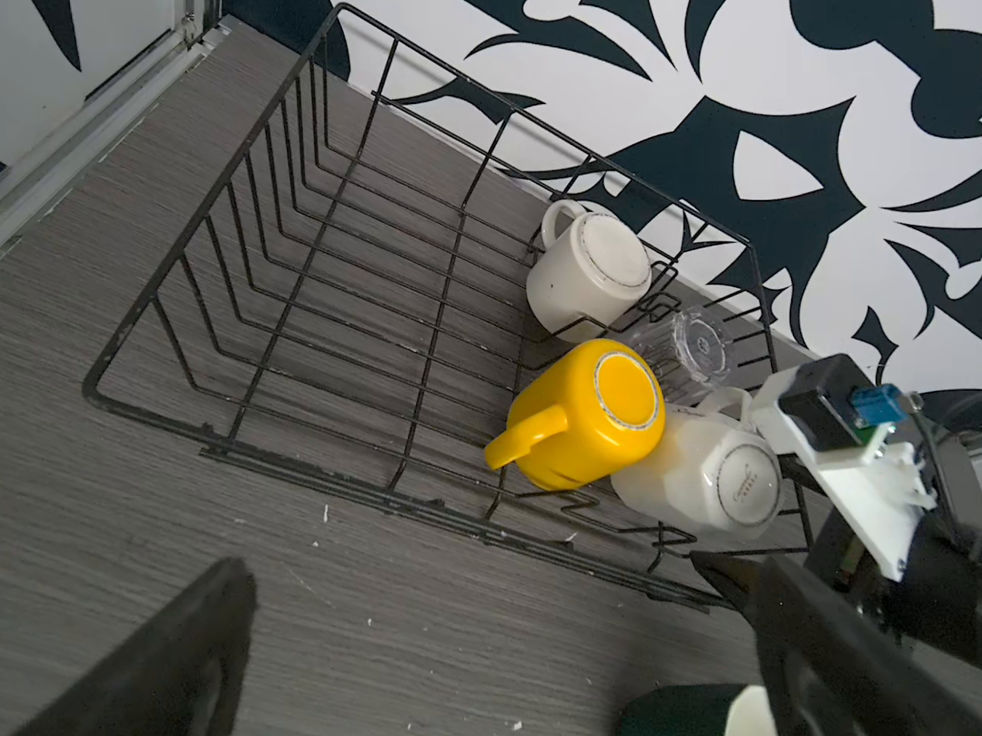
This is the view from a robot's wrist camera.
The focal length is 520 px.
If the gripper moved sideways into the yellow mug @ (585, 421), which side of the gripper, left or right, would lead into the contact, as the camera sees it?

right

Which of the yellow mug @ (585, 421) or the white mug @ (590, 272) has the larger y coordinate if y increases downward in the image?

the yellow mug

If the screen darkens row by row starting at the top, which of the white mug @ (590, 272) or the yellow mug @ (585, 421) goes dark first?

the white mug

